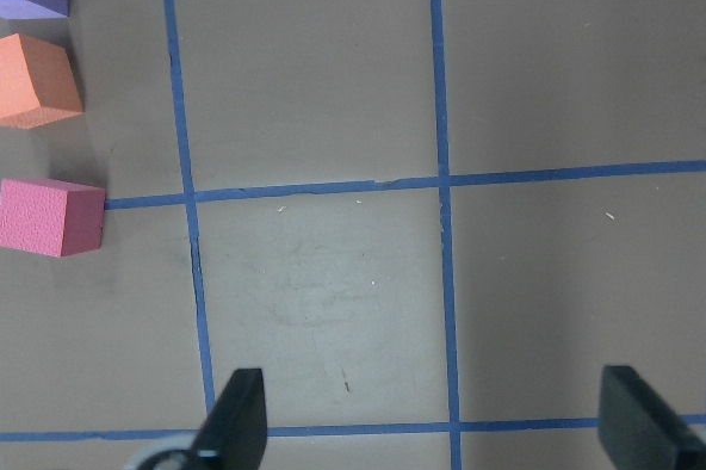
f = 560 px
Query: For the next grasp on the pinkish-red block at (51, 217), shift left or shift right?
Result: Looks like left.
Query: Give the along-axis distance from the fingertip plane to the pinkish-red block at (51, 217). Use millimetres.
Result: Roughly 316 mm ahead of the tips.
